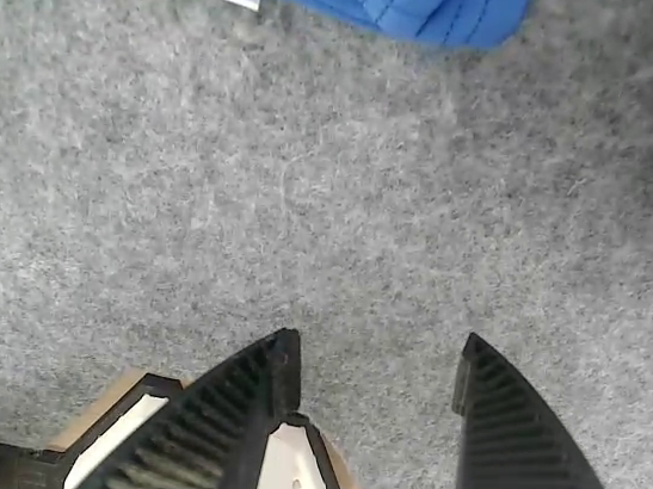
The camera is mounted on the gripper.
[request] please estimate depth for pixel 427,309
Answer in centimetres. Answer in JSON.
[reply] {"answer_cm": 19.9}
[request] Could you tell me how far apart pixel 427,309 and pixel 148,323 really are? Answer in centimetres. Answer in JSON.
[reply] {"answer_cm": 10.5}
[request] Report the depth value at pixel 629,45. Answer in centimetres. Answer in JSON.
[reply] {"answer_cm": 16.3}
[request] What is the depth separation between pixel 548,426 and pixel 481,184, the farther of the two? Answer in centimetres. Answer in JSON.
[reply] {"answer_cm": 8.5}
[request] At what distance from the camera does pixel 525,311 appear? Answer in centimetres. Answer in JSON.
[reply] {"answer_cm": 19.8}
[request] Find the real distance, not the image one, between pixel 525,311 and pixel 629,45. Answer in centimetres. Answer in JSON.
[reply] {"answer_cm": 9.4}
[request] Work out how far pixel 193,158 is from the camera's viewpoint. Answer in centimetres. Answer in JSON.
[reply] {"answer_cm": 17.9}
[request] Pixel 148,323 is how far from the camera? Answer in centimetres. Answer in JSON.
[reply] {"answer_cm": 20.4}
